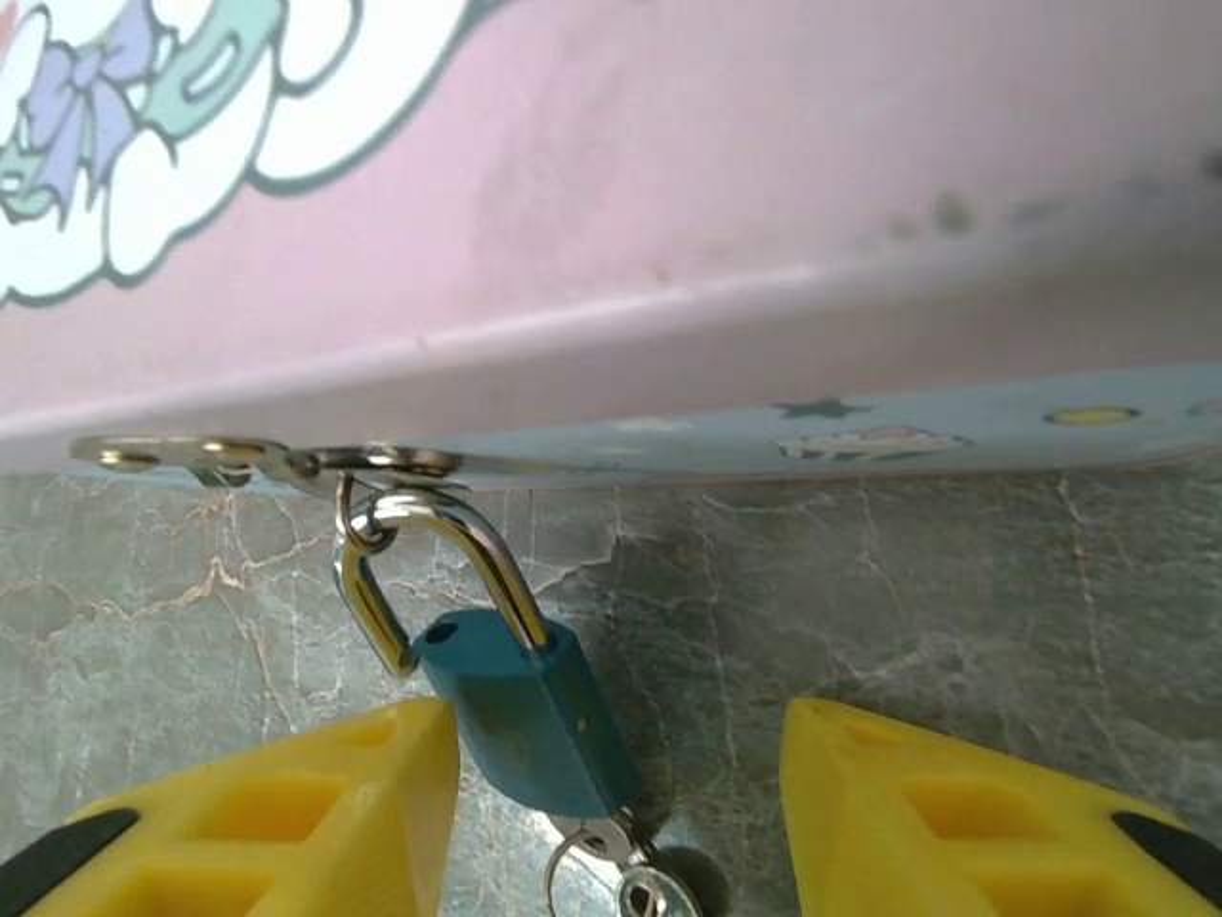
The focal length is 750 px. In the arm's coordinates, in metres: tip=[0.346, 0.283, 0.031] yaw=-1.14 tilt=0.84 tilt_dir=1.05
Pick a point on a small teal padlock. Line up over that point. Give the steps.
Small teal padlock: pixel (526, 707)
Going straight down, the gripper lands at: (621, 733)
Gap right in the picture ≈ -0.008 m
Gap up in the picture ≈ 0.002 m
Picture right, in the arm's axes = (cos(yaw), sin(yaw)) = (cos(-1.14), sin(-1.14)) = (0.418, -0.909)
Picture up, in the arm's axes = (-sin(yaw), cos(yaw)) = (0.909, 0.418)
Move = gap right × picture right + gap up × picture up = -0.008 × (0.418, -0.909) + 0.002 × (0.909, 0.418) = (-0.002, 0.008) m
Target = tip + move = (0.346, 0.283) + (-0.002, 0.008) = (0.344, 0.291) m
Length of the move = √((-0.002)² + 0.008²) = 0.008 m
Already lined up (within 0.02 m)? 0.008 < 0.02, so yes
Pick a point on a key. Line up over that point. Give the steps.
Key: pixel (646, 887)
Going straight down, the gripper lands at: (621, 733)
Gap right in the picture ≈ -0.005 m, after correcting for the viewing angle (in raw pixels, the point is right of the landing spot)
Gap up in the picture ≈ -0.023 m
Picture right, in the arm's axes = (cos(yaw), sin(yaw)) = (cos(-1.14), sin(-1.14)) = (0.418, -0.909)
Picture up, in the arm's axes = (-sin(yaw), cos(yaw)) = (0.909, 0.418)
Move = gap right × picture right + gap up × picture up = -0.005 × (0.418, -0.909) + (-0.023) × (0.909, 0.418) = (-0.023, -0.005) m
Target = tip + move = (0.346, 0.283) + (-0.023, -0.005) = (0.323, 0.278) m
Length of the move = √((-0.023)² + (-0.005)²) = 0.024 m
Already lined up (within 0.02 m)? 0.024 ≥ 0.02, so no
